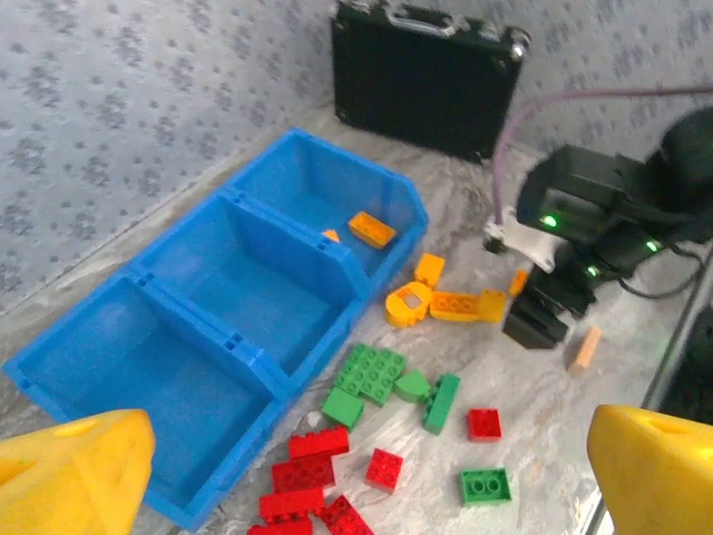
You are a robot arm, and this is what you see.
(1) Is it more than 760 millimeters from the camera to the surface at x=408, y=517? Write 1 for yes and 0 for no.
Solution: 0
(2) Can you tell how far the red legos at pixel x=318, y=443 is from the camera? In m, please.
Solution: Approx. 0.463 meters
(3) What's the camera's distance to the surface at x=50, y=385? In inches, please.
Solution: Approx. 18.4 inches
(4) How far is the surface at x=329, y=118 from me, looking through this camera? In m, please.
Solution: Approx. 0.837 meters
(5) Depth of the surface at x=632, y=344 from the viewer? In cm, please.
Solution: Approx. 56.2 centimeters
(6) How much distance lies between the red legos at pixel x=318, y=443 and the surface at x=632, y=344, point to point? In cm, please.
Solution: Approx. 41.9 centimeters
